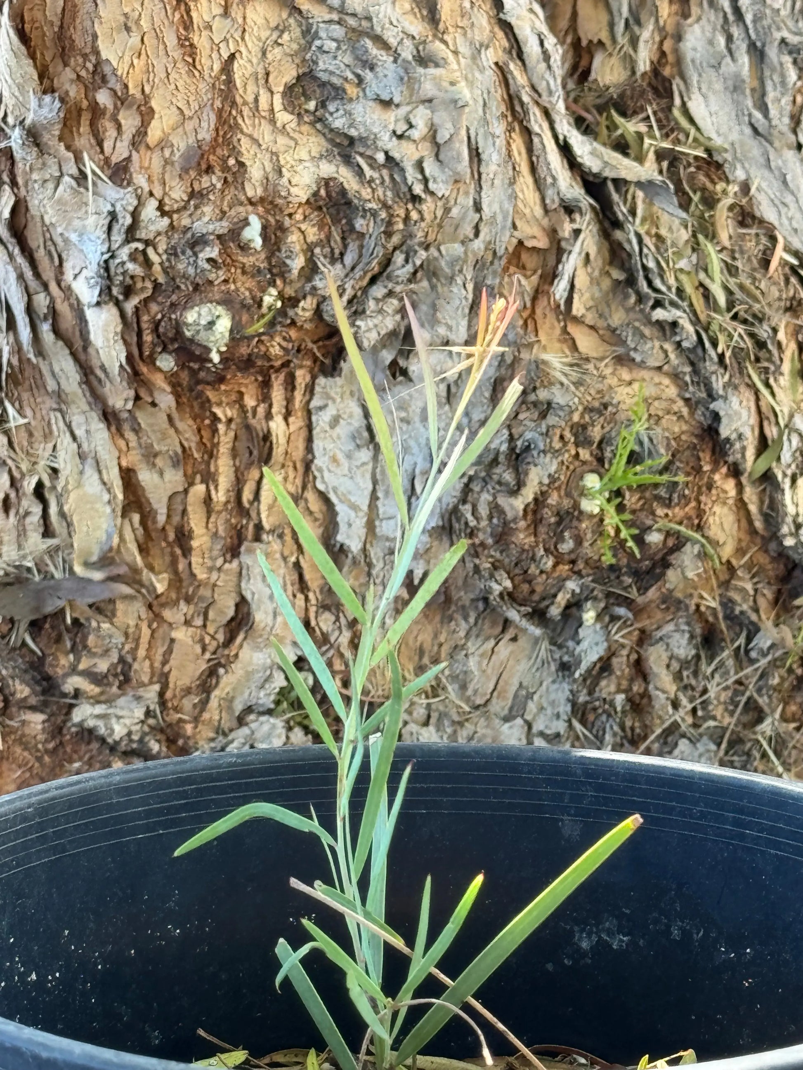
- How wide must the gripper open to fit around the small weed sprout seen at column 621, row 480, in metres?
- Approximately 0.040 m.
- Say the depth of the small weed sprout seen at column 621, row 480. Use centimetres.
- Approximately 60.6 cm.
